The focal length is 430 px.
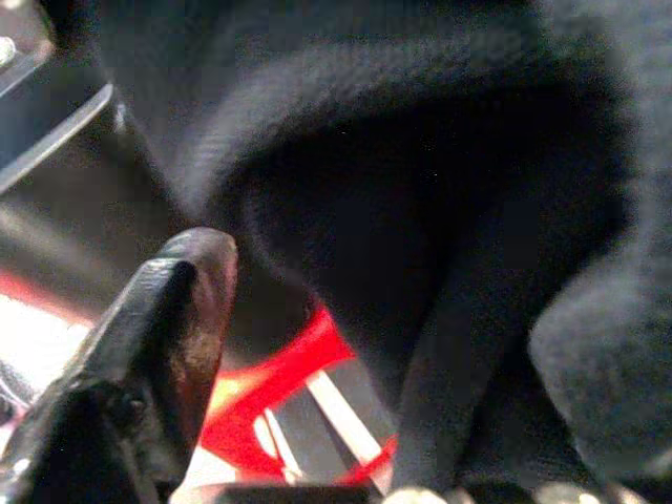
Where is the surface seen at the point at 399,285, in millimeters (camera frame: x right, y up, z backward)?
(11, -7, -73)

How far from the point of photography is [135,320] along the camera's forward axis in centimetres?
6.2

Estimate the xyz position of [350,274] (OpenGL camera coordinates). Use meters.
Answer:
(0.002, -0.004, -0.069)

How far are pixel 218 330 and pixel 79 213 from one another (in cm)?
20.9

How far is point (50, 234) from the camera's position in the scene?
0.795 ft

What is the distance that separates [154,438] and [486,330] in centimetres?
5.3

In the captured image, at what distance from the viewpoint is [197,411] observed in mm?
70

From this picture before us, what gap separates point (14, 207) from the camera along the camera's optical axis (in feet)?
0.729

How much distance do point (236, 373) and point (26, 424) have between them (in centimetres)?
36.5

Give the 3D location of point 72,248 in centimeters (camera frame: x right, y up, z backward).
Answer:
(-15.8, -0.1, -25.4)

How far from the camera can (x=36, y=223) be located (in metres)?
0.234

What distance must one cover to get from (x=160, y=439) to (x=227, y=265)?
35 millimetres

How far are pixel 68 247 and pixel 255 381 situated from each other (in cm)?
22.5

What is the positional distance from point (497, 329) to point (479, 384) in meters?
0.012

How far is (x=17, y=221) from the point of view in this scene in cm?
22.9

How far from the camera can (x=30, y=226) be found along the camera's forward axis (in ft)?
0.768

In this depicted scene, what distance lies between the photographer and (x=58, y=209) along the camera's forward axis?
0.234m

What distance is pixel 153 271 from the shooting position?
69 millimetres
